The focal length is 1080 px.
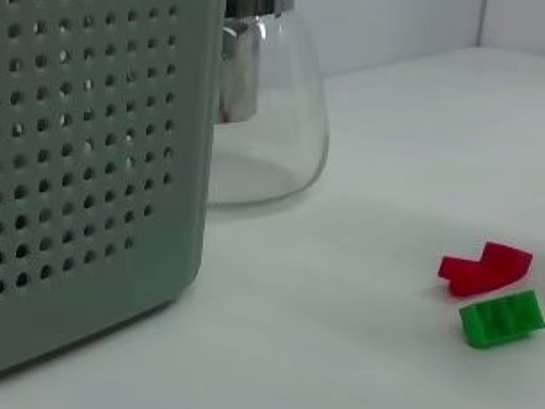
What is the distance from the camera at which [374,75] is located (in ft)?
2.950

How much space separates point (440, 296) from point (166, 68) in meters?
0.163

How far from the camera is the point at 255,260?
49.8cm

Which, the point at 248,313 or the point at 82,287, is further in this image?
the point at 248,313

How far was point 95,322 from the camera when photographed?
393 mm

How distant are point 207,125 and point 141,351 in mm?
91

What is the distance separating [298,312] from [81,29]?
0.513ft

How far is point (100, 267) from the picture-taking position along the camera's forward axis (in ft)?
1.267

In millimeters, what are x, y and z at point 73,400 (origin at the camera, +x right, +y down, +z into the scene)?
(-67, 67, 362)

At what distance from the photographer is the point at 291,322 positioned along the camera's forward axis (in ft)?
1.432

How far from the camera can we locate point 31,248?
355 millimetres

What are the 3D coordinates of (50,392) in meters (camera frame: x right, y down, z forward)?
(-0.076, 0.065, 0.367)

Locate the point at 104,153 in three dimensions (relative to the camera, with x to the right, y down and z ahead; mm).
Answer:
(-58, -18, 374)

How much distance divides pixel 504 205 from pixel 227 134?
0.515ft

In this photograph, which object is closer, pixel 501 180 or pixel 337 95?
pixel 501 180

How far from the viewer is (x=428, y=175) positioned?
0.644 m

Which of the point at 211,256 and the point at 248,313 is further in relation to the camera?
the point at 211,256

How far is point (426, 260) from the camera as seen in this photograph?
0.511m

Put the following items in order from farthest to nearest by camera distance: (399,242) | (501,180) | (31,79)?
(501,180)
(399,242)
(31,79)

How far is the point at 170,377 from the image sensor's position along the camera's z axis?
1.260 feet

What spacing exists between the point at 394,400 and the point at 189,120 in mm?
127

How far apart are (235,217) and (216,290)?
3.79 inches

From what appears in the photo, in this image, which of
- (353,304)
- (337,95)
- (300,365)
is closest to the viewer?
(300,365)
